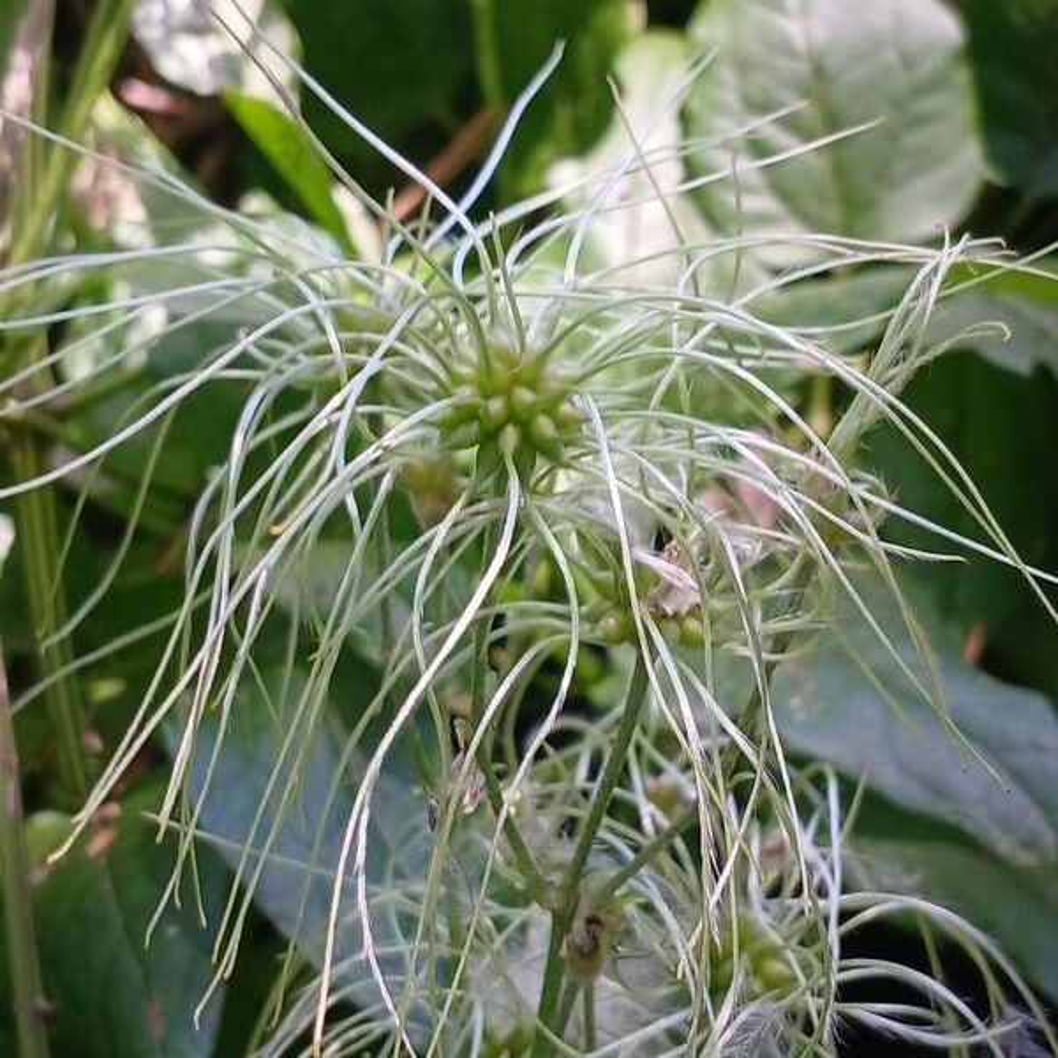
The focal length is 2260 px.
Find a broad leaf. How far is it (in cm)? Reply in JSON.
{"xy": [305, 820], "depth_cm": 18.0}
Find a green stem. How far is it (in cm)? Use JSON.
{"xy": [582, 856], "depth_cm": 14.7}
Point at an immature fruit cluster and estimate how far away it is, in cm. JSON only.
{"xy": [508, 409], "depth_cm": 14.6}
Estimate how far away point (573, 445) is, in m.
0.149
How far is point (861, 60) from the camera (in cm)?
26.0
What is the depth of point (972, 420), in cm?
24.6
